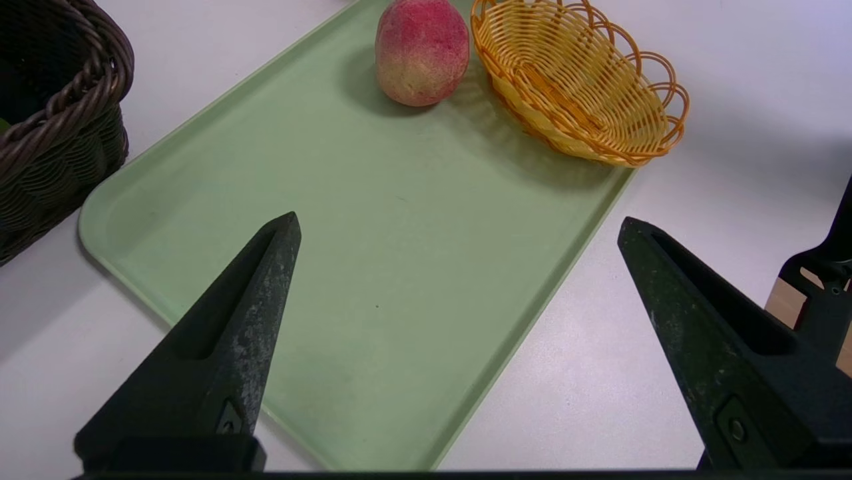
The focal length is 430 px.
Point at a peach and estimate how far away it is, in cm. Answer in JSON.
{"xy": [421, 51], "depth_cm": 28.5}
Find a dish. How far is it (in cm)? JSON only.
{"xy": [580, 86], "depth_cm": 35.6}
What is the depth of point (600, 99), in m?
0.353
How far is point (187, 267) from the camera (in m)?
0.269
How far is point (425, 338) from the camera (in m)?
0.278
